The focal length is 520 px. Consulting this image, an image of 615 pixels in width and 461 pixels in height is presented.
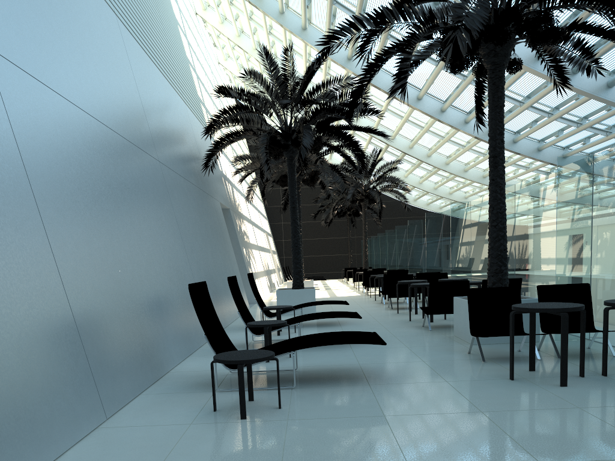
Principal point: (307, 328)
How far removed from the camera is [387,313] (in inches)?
500

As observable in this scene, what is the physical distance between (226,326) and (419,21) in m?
6.79

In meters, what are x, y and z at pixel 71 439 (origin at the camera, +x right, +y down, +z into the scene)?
(-1.81, 0.85, 4.00)

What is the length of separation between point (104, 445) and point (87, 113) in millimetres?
4271

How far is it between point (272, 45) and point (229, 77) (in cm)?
1384

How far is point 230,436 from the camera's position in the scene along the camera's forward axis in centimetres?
409

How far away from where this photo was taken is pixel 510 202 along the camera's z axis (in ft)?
33.6

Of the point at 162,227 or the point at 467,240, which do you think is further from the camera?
the point at 467,240

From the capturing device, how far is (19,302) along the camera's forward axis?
3.80 m

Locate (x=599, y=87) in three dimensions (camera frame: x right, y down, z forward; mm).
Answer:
(7269, -5985, 13053)

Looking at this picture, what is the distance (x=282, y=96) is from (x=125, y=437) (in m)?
10.8

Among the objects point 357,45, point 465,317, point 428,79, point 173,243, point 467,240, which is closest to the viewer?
point 465,317

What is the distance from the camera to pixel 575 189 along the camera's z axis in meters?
7.45

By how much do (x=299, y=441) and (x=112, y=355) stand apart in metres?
2.31

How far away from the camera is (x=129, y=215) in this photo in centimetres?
682

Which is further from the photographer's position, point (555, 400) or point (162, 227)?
point (162, 227)

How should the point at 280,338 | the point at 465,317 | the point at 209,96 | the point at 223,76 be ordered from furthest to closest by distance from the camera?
the point at 223,76 > the point at 209,96 > the point at 280,338 > the point at 465,317

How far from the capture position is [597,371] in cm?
569

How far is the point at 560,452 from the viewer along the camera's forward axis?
11.3ft

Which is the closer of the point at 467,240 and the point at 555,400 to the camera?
the point at 555,400

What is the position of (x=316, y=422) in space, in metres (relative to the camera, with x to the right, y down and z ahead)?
(0.08, 0.78, 4.34)

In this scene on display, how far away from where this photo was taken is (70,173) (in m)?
5.31

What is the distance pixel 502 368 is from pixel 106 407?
428 cm
